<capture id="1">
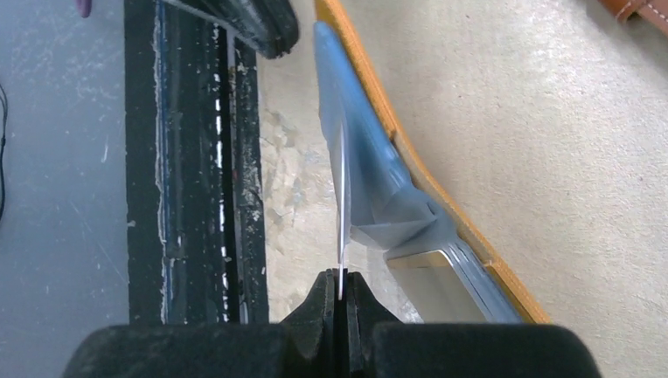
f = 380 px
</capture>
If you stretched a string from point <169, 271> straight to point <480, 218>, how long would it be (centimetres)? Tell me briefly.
Roughly 23.6 centimeters in a straight line.

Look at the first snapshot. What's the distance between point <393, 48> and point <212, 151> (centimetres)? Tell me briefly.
15.0 centimeters or so.

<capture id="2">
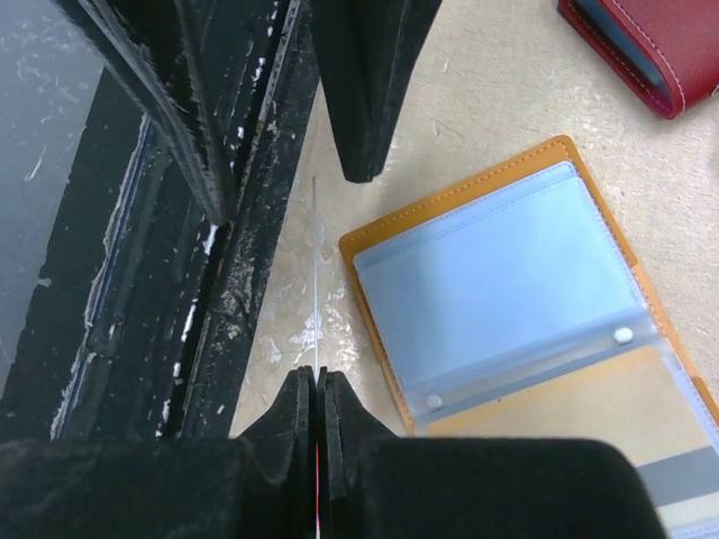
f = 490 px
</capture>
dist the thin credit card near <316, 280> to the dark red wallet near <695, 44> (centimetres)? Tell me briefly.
About 16.8 centimeters.

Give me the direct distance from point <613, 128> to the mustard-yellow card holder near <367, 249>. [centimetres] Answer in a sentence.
My estimate is 10.9 centimeters.

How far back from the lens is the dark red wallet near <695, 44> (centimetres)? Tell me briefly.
Roughly 17.6 centimeters from the viewpoint.

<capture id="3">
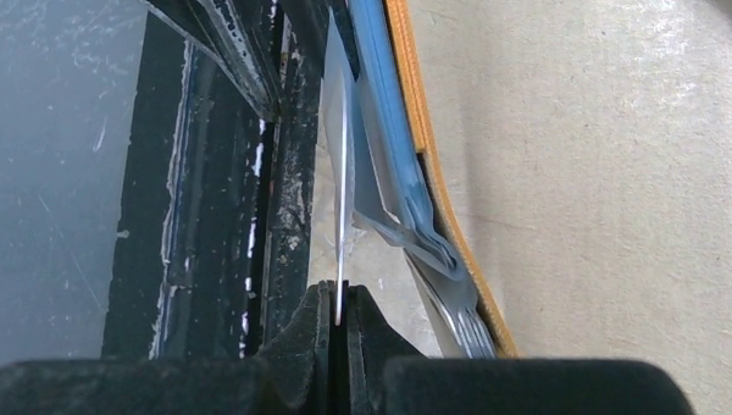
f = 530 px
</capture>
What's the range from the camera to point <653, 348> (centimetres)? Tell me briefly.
Roughly 20.2 centimeters from the viewpoint.

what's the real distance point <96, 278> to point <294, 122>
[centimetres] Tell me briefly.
Roughly 17.4 centimeters in a straight line.

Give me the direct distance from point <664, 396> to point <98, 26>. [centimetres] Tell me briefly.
Looks like 43.7 centimeters.

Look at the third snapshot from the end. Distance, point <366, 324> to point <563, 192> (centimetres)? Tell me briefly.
roughly 12.6 centimeters

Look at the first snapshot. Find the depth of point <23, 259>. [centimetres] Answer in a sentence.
I'd say 42.8 centimeters.

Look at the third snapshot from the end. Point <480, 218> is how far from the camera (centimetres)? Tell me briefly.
Around 18.2 centimeters.

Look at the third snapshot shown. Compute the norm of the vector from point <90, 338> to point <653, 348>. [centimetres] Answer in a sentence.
I'd say 31.8 centimeters.

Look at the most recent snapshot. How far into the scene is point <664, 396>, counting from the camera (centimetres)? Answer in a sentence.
I'd say 3.4 centimeters.

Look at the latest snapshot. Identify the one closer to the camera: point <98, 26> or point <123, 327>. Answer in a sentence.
Point <123, 327> is closest.

